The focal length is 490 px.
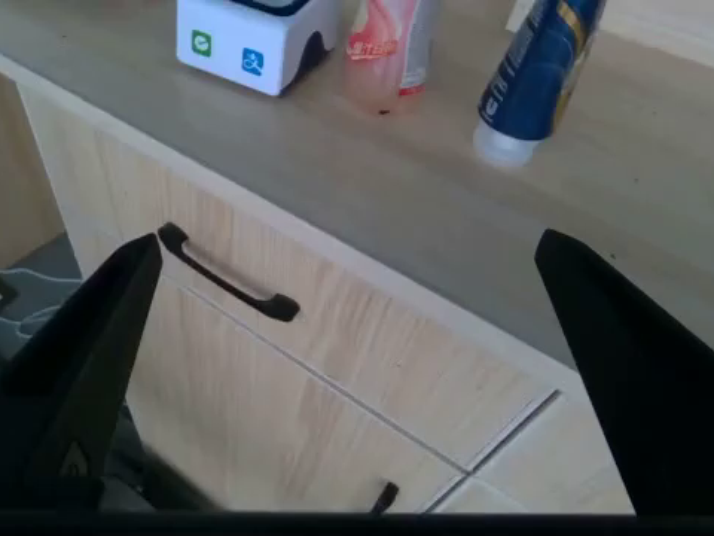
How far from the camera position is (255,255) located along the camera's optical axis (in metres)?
0.34

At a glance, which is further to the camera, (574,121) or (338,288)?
(574,121)

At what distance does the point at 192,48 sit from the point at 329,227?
0.648ft

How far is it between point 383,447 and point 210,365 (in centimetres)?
20.3

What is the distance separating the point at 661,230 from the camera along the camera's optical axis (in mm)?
351

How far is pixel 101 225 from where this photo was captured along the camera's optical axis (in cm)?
44.2

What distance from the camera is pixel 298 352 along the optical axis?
1.280ft

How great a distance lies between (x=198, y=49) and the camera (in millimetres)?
363

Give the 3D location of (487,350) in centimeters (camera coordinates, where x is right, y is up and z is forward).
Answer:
(7.3, -4.7, 28.3)

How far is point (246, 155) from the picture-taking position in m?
0.32

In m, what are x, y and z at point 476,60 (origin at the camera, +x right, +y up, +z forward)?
(0.116, 0.203, 0.483)

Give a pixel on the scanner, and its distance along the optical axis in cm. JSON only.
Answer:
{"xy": [247, 27], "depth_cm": 34.1}

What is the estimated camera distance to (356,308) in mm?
319

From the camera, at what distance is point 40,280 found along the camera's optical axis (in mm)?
1267

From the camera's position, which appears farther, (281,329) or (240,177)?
(281,329)

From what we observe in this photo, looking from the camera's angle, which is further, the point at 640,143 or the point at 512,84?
the point at 640,143

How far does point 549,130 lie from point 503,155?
0.111 feet

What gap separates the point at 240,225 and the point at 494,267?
0.17m
